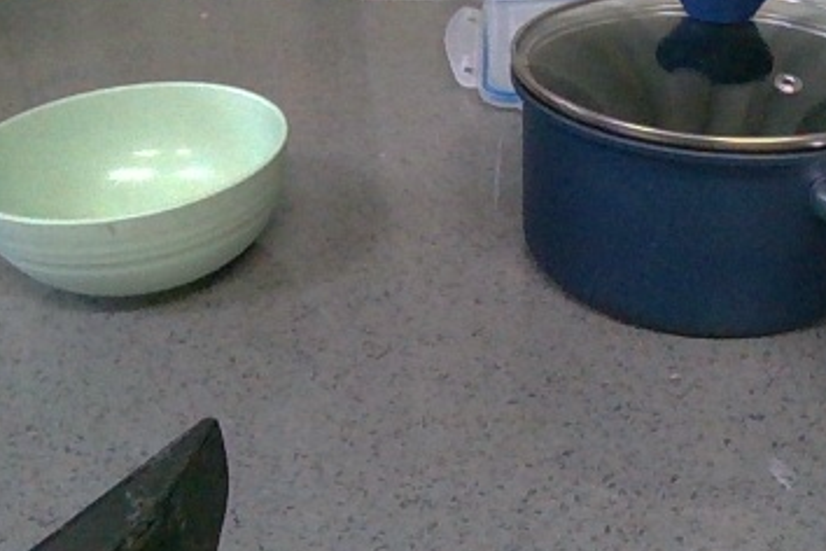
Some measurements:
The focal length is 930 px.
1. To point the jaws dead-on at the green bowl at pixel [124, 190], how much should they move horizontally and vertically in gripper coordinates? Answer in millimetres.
192 mm to the left; 127 mm down
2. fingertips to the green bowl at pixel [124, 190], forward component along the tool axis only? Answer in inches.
12.1 in
